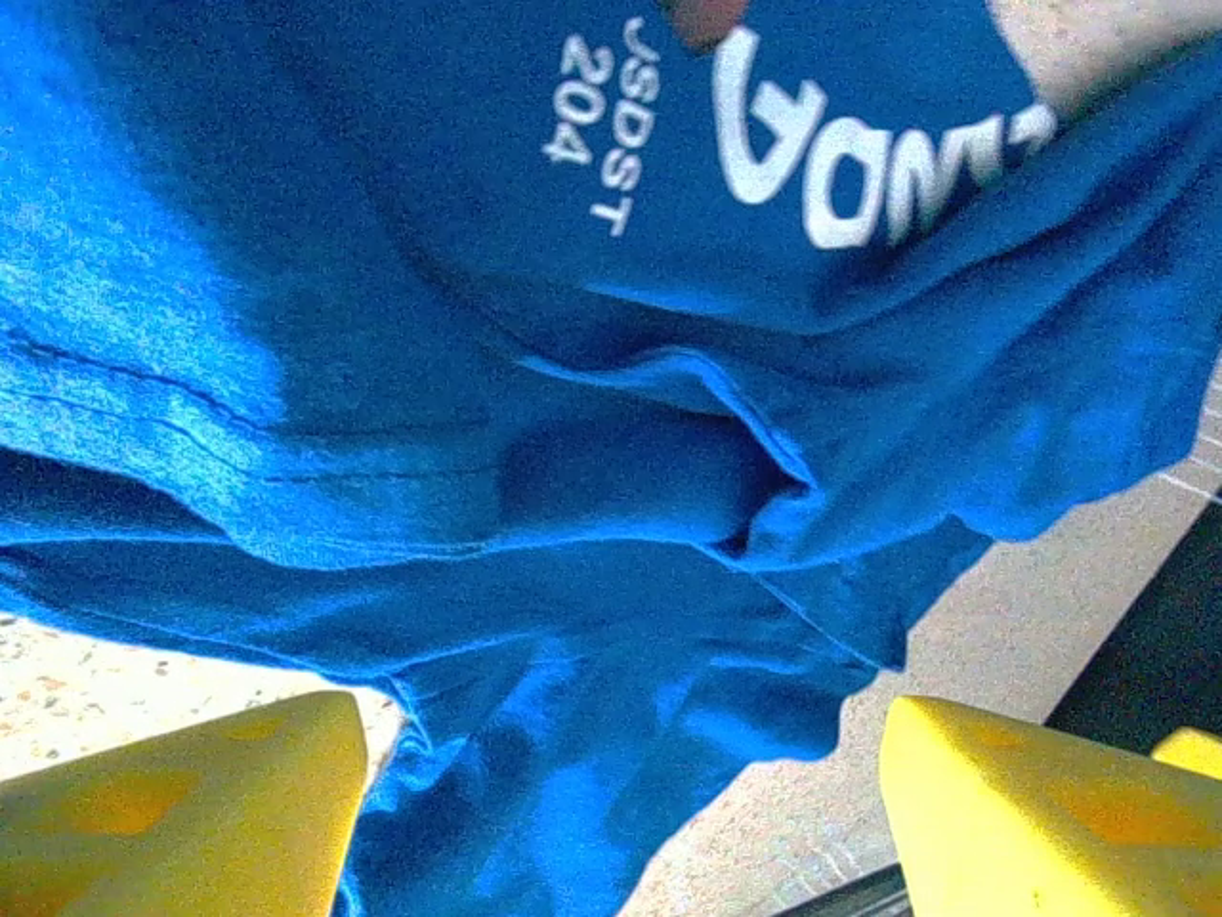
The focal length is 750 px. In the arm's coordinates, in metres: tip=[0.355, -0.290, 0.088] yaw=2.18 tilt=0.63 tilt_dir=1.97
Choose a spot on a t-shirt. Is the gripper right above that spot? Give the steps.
T-shirt: pixel (571, 476)
Where the gripper would land: (428, 493)
Offset right in the picture: about 0.025 m
Offset up in the picture: about -0.001 m
Picture right, in the arm's axes = (cos(yaw), sin(yaw)) = (cos(2.18), sin(2.18)) = (-0.572, 0.820)
Picture up, in the arm's axes = (-sin(yaw), cos(yaw)) = (-0.820, -0.572)
Move = offset right * picture right + offset up * picture up = 0.025 * (-0.572, 0.820) + (-0.001) * (-0.820, -0.572) = (-0.013, 0.021) m
Target = tip + move = (0.355, -0.290) + (-0.013, 0.021) = (0.342, -0.269) m
Length of the move = sqrt((-0.013)^2 + 0.021^2) = 0.025 m
Lined up (within 0.02 m)? 0.025 >= 0.02, so no
